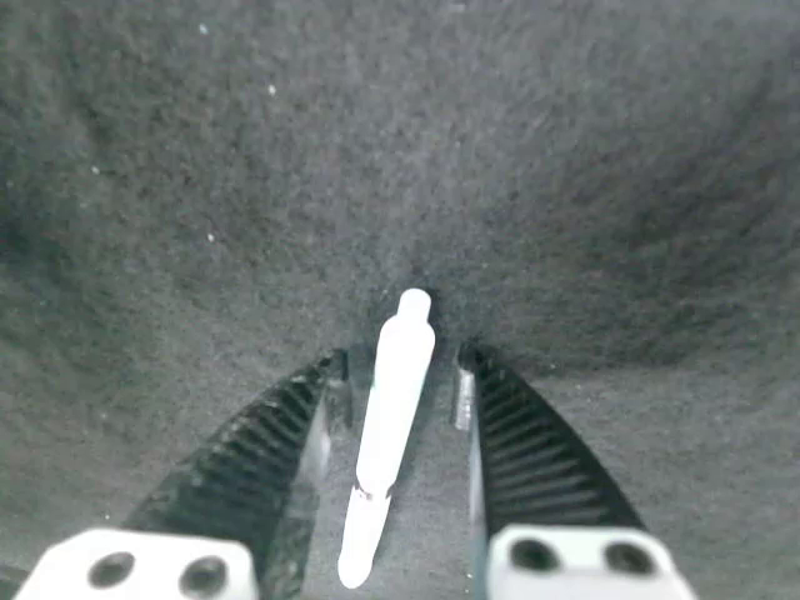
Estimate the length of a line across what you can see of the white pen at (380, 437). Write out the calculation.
Actual size: about 1.1 cm
Edges: (361, 432), (406, 444)
Size in pixels = sqrt((406 - 361)^2 + (444 - 432)^2) = 47 px
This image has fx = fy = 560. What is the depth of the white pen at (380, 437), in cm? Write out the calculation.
Distance = focal length * actual size / size in pixels = 560 * 1.1 / 47 = 13.1 cm
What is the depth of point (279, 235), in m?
0.108
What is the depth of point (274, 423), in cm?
10.6
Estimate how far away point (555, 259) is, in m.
0.102
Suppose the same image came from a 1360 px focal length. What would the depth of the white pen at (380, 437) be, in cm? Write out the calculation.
Distance = focal length * actual size / size in pixels = 1360 * 1.1 / 47 = 31.8 cm
